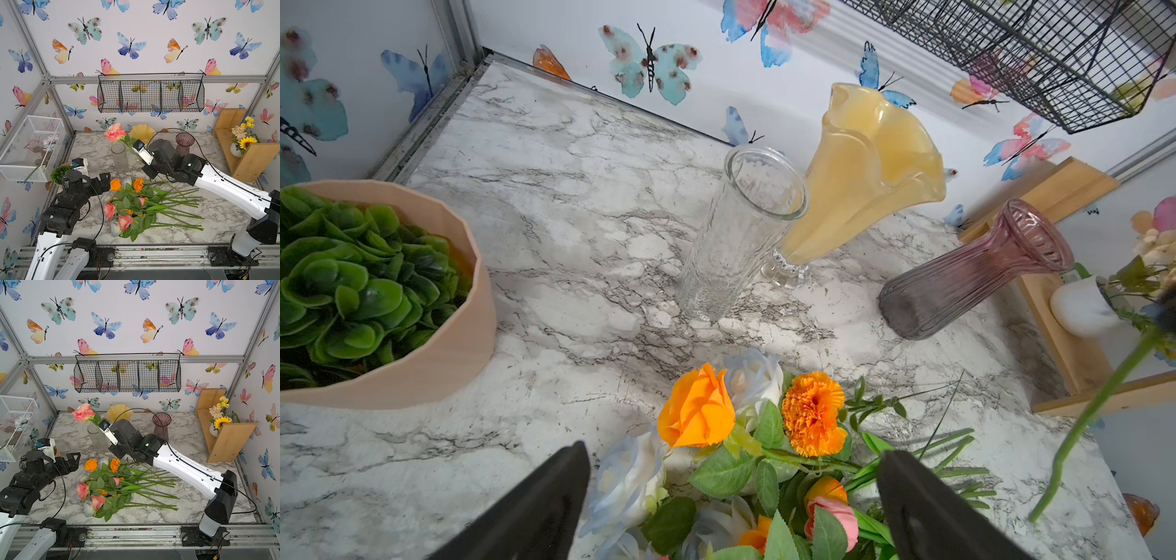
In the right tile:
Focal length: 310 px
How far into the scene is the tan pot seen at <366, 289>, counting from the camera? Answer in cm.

19.3 cm

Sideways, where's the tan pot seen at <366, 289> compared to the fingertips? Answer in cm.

left 22.5 cm

